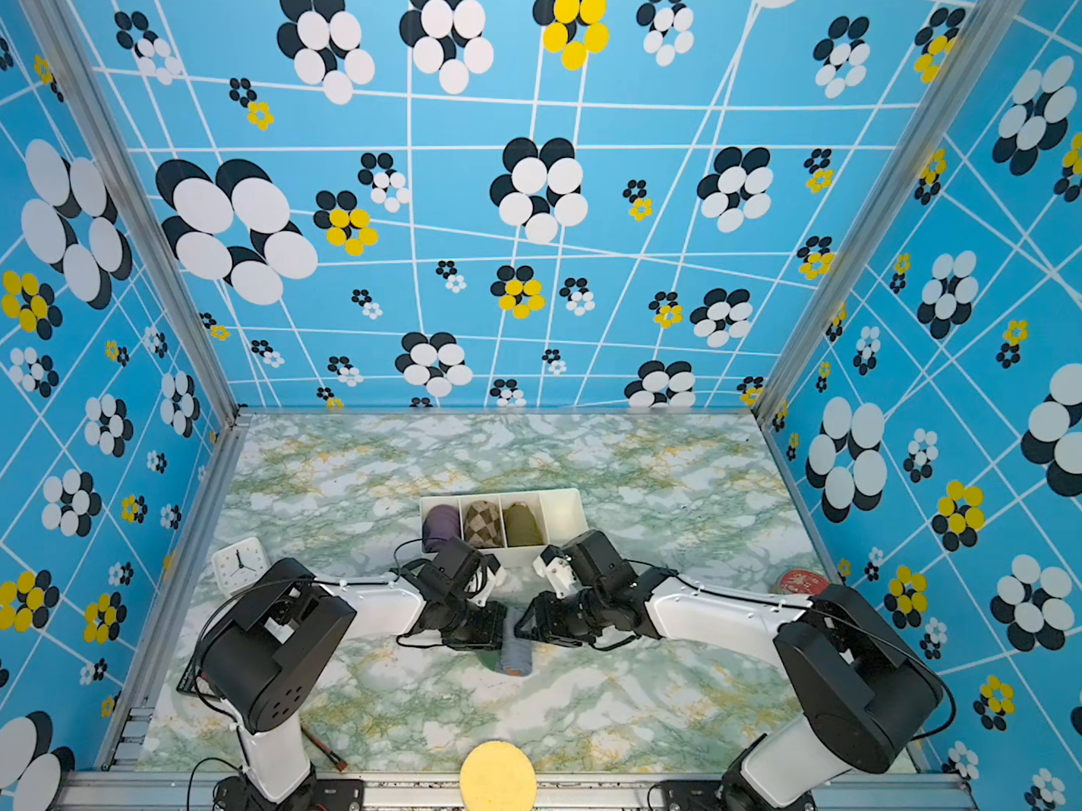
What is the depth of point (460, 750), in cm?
80.2
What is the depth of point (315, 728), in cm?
82.2
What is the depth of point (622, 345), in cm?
113.0
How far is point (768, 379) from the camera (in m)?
1.193
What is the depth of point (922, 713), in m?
0.458
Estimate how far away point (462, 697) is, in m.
0.849
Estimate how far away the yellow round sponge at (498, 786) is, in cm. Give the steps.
Physical size ≈ 10.2 cm
Edges: (460, 786), (537, 786)
Apparent size = 537 - 460 = 77 px
Focal length ≈ 560 px
Depth = focal length × physical size / apparent size = 560 × 10.2 / 77 = 74.2 cm
